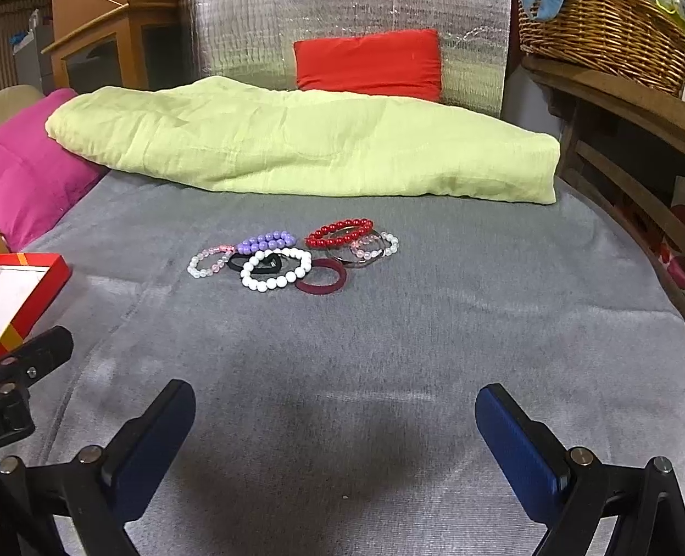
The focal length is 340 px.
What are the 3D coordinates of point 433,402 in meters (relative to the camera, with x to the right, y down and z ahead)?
(0.063, 0.085, 0.215)

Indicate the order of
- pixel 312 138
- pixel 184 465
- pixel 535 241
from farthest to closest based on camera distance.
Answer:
pixel 312 138
pixel 535 241
pixel 184 465

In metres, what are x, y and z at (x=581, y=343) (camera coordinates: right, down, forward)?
(0.220, 0.058, 0.249)

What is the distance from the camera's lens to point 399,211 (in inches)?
16.38

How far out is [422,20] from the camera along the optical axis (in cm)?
71.9

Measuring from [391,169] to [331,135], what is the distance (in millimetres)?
103

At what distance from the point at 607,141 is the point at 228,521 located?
1.108m

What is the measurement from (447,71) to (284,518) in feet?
3.351

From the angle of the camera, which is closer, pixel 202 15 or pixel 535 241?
pixel 535 241

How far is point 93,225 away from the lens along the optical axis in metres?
0.417

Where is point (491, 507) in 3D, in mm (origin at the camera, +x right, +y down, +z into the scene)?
(91, 137, 153)

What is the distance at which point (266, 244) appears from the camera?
1.175 ft

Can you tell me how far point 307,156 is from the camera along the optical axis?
450mm

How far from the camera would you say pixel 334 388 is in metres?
0.225

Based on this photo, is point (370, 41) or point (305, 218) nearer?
point (305, 218)

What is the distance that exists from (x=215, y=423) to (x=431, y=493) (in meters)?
0.147

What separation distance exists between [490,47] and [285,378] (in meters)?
0.972

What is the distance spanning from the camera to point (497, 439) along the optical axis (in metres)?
0.089

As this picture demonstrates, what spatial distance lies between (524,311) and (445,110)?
34.5cm

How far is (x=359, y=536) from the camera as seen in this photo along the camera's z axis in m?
0.148

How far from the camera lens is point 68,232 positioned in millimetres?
406

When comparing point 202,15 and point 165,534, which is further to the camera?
point 202,15

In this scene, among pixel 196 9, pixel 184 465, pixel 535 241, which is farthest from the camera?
pixel 196 9
